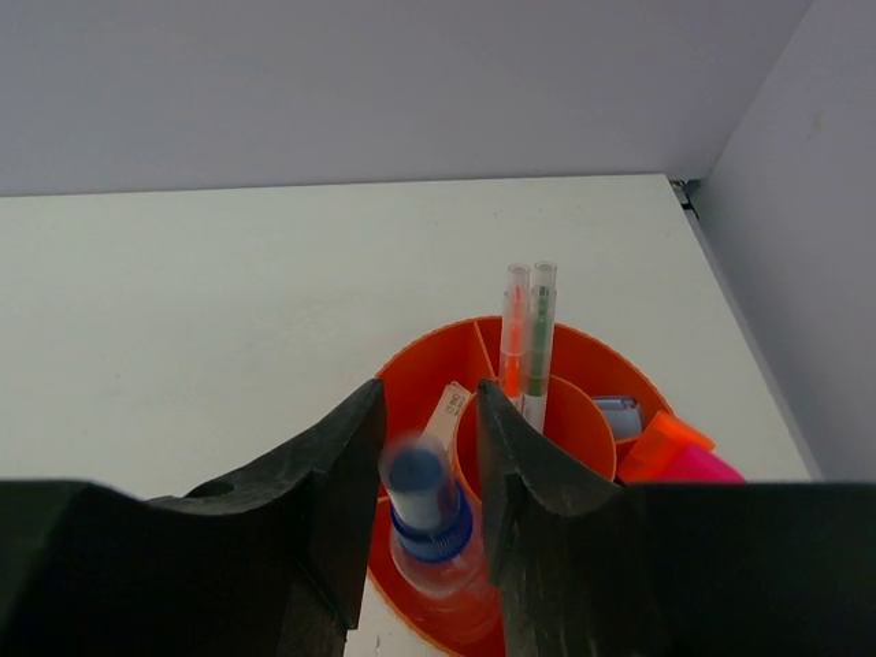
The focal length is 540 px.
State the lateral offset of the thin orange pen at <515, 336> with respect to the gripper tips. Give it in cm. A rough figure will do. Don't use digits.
Right by three centimetres
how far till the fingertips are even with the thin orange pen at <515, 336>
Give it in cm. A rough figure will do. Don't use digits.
Four centimetres
